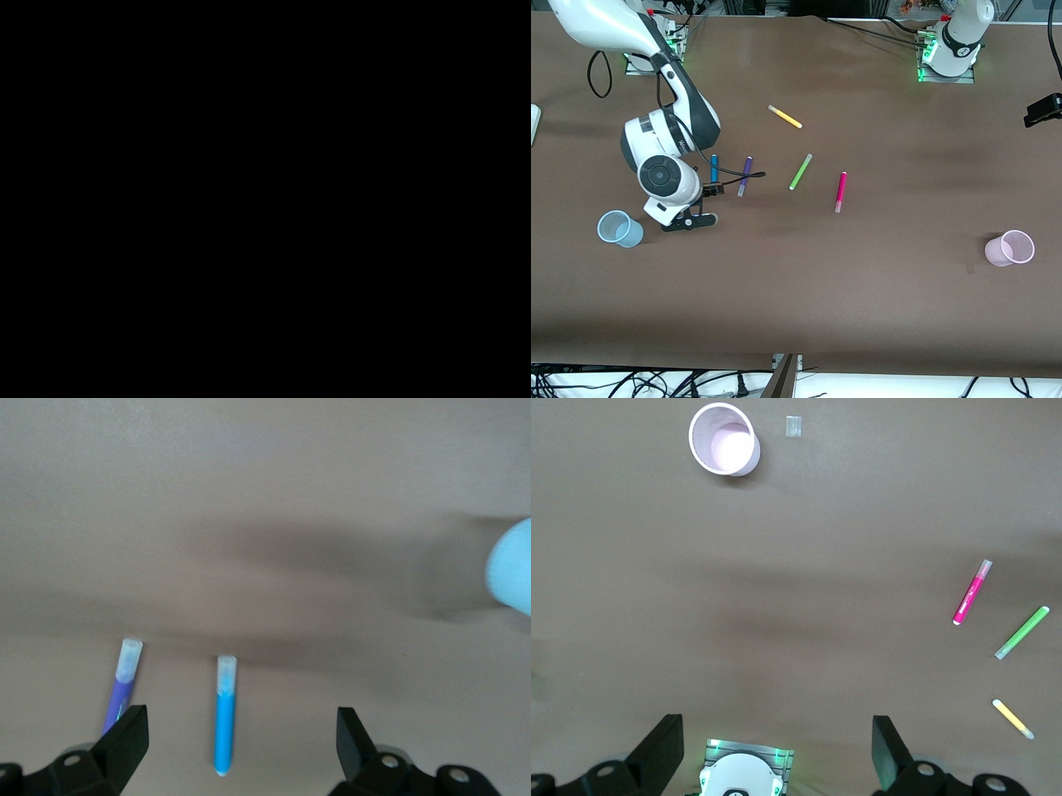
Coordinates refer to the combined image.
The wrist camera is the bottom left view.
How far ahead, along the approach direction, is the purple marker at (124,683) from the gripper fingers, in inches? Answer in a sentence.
Depth-wise, along the approach, the purple marker at (124,683) lies in front of the fingers by 4.1 in.
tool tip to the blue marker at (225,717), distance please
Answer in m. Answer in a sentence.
Right now, the blue marker at (225,717) is 0.140 m from the gripper tips.
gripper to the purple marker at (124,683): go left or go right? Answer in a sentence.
To bring the tool in line with the purple marker at (124,683), nudge it left.
